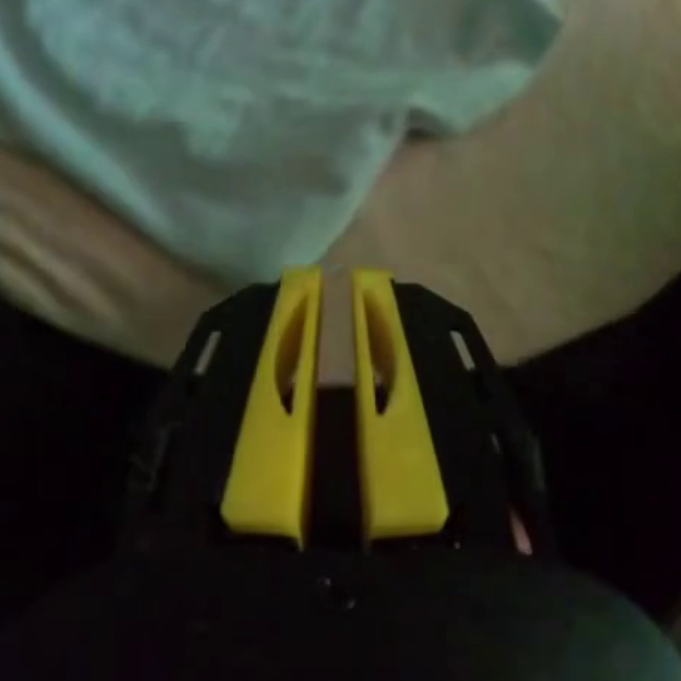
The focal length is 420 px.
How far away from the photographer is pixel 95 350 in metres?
0.22

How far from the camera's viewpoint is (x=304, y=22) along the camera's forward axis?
193 mm

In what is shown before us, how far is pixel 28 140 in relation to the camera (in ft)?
0.67

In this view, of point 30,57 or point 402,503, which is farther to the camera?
point 30,57

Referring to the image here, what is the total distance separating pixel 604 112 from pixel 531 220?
0.09m

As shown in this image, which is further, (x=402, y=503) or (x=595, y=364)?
(x=595, y=364)

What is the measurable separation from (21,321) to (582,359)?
1.121 ft

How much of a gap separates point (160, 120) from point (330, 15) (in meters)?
0.12

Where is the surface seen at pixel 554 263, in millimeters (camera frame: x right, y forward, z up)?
(117, 208, 39)

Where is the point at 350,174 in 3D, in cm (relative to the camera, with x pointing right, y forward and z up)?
(0.5, 20.4, 8.5)

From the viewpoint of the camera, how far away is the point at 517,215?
0.20m

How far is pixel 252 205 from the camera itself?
207 mm

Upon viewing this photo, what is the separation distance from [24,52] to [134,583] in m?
0.34

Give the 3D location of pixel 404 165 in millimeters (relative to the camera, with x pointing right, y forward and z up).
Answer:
(34, 204, 91)

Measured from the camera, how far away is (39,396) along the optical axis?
8.80 inches

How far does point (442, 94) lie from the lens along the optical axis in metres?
0.20

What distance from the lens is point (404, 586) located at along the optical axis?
0.05 meters

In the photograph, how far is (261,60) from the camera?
7.73 inches

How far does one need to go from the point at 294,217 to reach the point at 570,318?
0.16m

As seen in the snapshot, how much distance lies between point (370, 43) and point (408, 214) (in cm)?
10.2

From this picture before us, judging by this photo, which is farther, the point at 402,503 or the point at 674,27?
the point at 674,27
